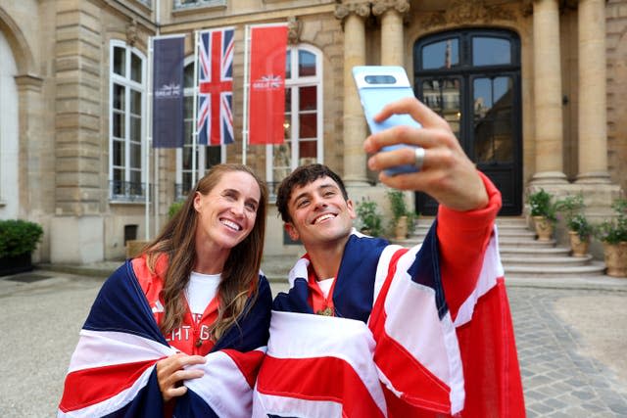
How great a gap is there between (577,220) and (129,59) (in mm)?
12686

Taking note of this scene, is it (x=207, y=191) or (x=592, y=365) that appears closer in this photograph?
(x=207, y=191)

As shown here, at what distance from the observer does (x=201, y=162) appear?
13.9 meters

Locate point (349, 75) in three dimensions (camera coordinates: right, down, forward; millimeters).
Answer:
(957, -3568, 11430)

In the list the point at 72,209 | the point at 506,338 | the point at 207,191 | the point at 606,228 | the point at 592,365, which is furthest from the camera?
the point at 72,209

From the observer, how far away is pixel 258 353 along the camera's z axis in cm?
194

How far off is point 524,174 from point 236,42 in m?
9.37

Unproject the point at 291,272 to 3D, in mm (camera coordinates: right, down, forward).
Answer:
(-108, 313, 2096)

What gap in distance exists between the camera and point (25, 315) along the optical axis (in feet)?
21.1

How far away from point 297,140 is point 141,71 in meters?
5.45

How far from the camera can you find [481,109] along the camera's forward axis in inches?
472

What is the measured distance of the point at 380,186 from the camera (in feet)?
36.6

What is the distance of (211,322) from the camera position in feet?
6.47

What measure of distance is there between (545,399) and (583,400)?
0.97 feet

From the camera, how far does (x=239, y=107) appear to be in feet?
43.6

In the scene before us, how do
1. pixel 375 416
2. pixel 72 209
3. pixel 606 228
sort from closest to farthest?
pixel 375 416
pixel 606 228
pixel 72 209

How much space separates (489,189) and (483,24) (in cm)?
1246

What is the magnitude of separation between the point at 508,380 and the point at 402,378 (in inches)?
13.8

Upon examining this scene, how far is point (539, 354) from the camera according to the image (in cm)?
456

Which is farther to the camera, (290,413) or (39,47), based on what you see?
(39,47)

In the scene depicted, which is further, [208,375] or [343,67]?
[343,67]

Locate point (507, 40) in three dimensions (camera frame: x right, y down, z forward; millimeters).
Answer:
(5385, -4666, 11820)

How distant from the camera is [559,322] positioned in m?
5.71
